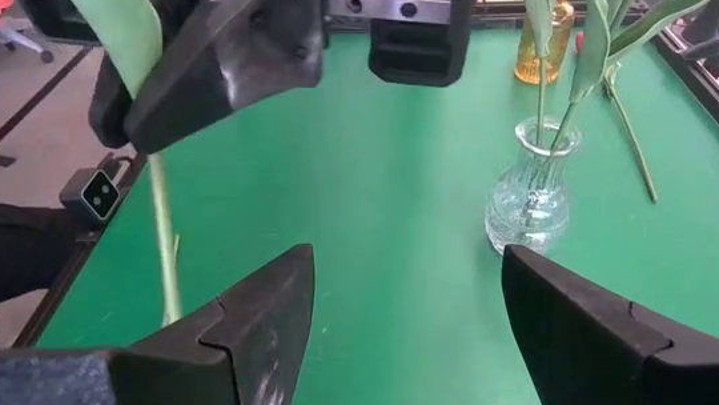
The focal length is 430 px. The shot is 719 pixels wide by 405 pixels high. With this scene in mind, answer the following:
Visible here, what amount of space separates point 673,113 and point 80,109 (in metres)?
2.507

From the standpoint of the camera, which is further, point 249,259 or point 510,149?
point 510,149

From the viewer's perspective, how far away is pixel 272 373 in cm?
7.4

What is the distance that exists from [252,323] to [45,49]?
11.218 ft

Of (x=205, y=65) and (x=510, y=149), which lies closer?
(x=205, y=65)

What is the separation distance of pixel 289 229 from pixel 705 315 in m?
0.389

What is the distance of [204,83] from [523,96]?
0.556m

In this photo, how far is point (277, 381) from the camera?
0.078 metres

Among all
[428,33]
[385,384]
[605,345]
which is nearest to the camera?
[605,345]

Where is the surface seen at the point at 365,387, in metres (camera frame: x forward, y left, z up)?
(0.345, -0.005, -0.146)

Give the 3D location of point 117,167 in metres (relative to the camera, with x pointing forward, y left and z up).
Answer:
(0.522, 0.290, 0.043)

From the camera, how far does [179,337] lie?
0.204ft

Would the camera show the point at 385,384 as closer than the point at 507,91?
Yes

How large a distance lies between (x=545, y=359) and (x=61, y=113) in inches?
105.35

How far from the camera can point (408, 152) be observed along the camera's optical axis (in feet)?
1.748

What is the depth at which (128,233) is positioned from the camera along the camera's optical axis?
0.474m

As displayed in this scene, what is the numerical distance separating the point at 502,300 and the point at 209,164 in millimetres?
378

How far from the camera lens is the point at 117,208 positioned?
1.640 feet

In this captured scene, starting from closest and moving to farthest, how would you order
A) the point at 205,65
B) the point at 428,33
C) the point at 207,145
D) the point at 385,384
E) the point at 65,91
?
the point at 205,65
the point at 428,33
the point at 385,384
the point at 207,145
the point at 65,91

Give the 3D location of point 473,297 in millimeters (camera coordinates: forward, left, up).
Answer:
(390, -103, -86)

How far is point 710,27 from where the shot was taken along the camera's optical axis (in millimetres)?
2244

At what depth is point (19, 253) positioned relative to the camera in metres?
0.749

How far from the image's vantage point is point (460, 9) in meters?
0.153
